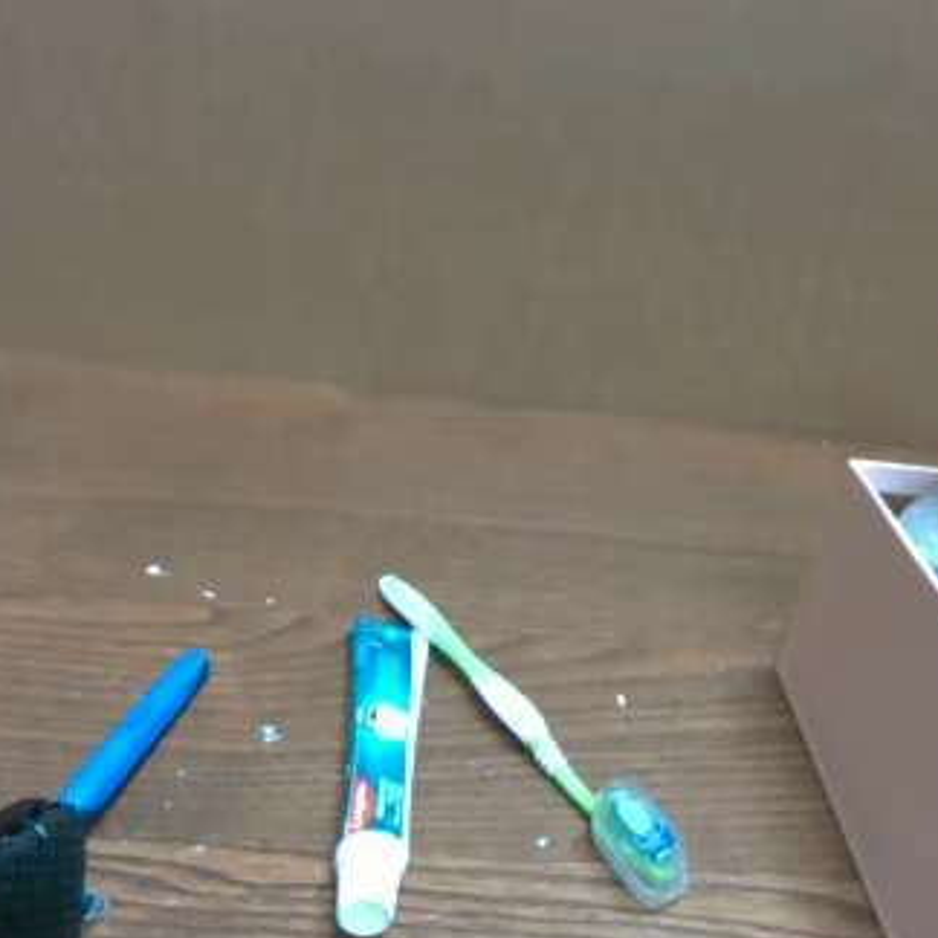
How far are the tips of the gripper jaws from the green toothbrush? About 215 millimeters
